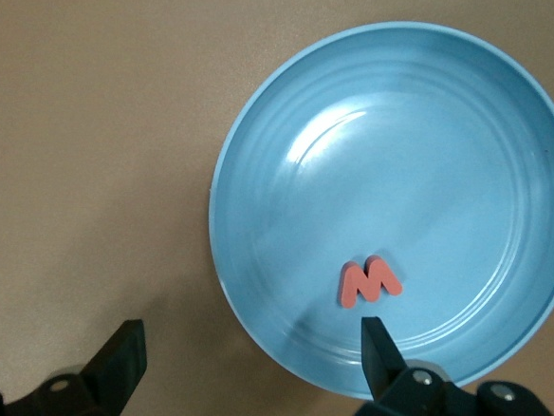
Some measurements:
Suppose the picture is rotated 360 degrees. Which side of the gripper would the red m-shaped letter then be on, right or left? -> right
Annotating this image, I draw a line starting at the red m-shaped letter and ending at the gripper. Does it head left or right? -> left
